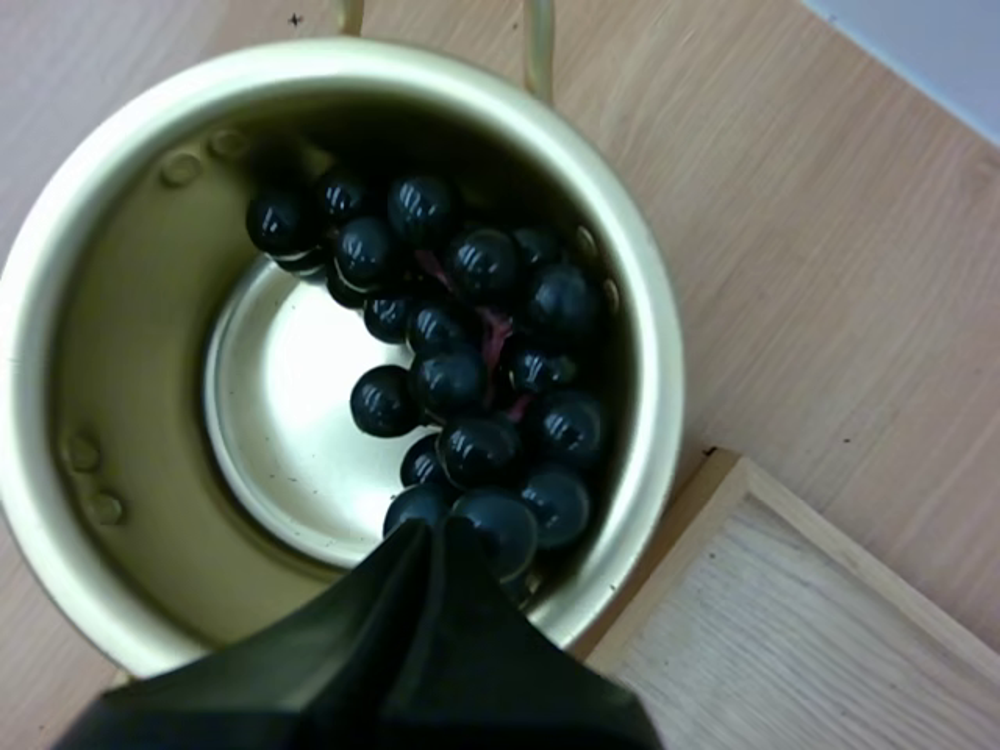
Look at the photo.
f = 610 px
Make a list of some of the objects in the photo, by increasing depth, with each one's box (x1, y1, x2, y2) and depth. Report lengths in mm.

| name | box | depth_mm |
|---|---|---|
| black grape bunch | [247, 166, 608, 602] | 165 |
| gold metal pot | [0, 38, 683, 677] | 193 |
| wooden tray | [581, 452, 1000, 750] | 201 |

